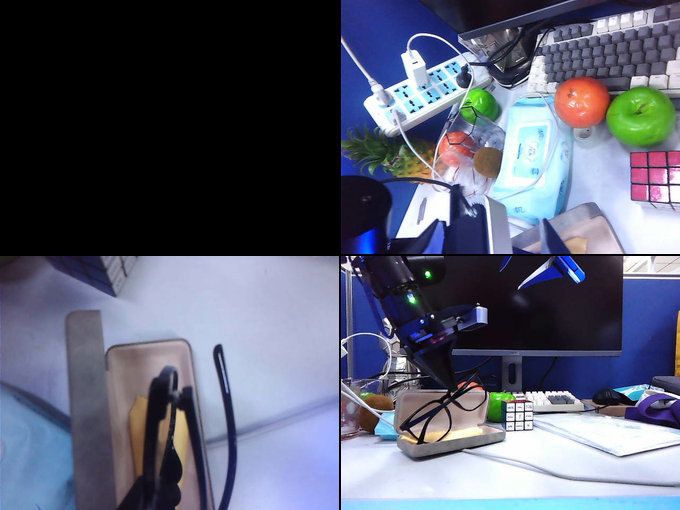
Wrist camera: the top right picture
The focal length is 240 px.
**Question:** hmm, the light blue tissue packet at (534, 159)... left of my hand or right?
**Answer:** right

**Question:** How far does the hand need to go straight ahead to be even with the light blue tissue packet at (534, 159)?
**Answer:** 10 inches

